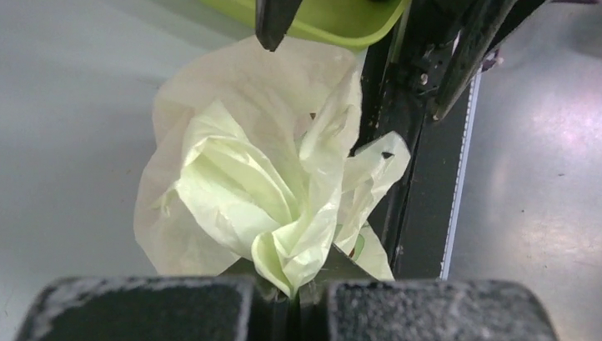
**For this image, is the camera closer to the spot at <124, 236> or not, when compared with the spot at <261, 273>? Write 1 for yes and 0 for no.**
0

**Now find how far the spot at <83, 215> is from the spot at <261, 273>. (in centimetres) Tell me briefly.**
Around 42.0 centimeters, point to point.

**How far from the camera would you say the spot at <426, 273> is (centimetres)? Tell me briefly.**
I'd estimate 42.9 centimeters.

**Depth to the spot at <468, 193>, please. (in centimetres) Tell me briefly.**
The depth is 46.2 centimeters.

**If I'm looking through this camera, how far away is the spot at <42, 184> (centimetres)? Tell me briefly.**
Roughly 42.4 centimeters.

